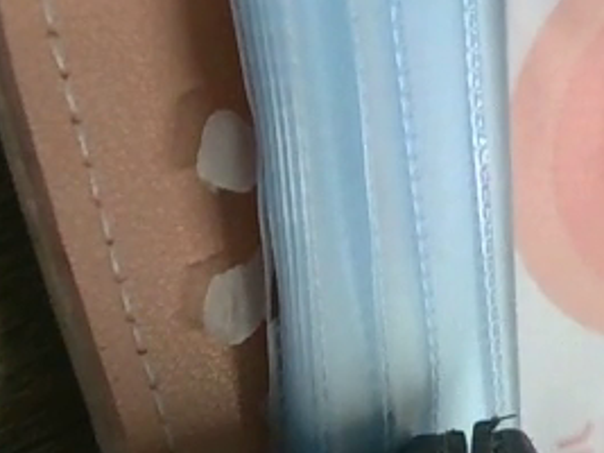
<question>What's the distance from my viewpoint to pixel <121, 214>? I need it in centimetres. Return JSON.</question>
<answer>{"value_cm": 6.7}</answer>
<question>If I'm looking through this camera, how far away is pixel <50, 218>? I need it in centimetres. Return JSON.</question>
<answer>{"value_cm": 6.5}</answer>
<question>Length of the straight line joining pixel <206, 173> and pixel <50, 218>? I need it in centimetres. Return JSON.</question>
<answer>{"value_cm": 1.2}</answer>
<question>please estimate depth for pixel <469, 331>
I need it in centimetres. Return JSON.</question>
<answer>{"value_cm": 8.9}</answer>
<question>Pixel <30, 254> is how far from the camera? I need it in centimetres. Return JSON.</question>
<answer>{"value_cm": 7.0}</answer>
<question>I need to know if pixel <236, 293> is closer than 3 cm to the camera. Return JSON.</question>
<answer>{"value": false}</answer>
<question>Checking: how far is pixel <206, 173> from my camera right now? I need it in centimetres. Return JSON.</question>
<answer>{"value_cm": 7.1}</answer>
